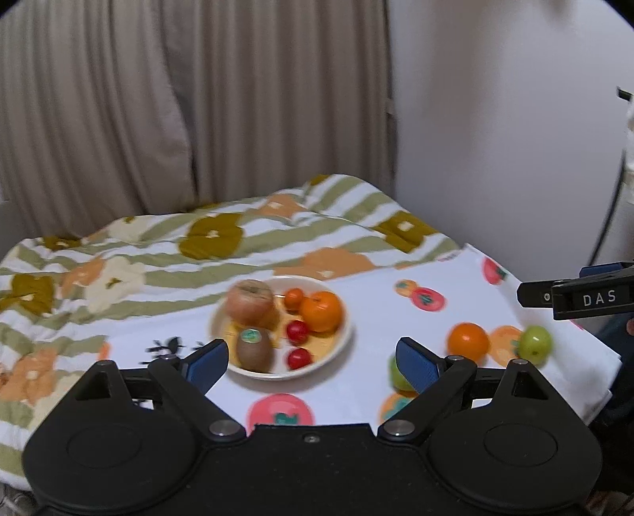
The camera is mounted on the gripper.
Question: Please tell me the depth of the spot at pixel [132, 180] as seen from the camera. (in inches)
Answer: Roughly 45.6 in from the viewpoint.

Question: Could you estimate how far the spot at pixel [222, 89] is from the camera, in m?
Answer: The spot at pixel [222, 89] sits about 1.086 m away.

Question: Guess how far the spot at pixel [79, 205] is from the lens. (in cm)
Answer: It's 114.0 cm away.

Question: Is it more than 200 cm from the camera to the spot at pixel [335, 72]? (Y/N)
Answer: N.

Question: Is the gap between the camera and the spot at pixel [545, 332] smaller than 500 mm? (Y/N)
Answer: Y.

